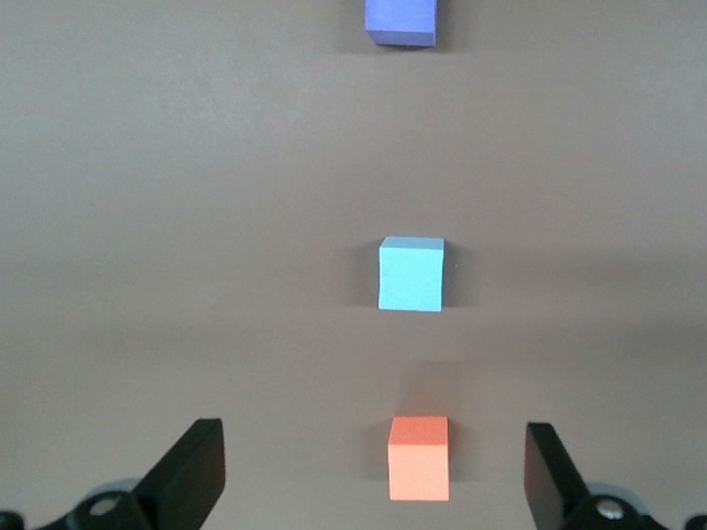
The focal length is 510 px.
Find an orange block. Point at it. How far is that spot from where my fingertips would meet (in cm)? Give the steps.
Where the fingertips would meet: pixel (380, 433), depth ≈ 16.4 cm
Orange block: pixel (419, 457), depth ≈ 51.5 cm
Forward = object depth − fingertip depth = 51.5 − 16.4 = 35.1 cm
Right of the fingertips ≈ 1.6 cm
Down from the fingertips ≈ 15.2 cm
Distance = √(forward² + right² + down²) = √(35.1² + 1.6² + 15.2²) = 38.3 cm
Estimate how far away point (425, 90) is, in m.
0.505
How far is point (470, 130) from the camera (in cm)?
50.9
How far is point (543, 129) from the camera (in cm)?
50.5
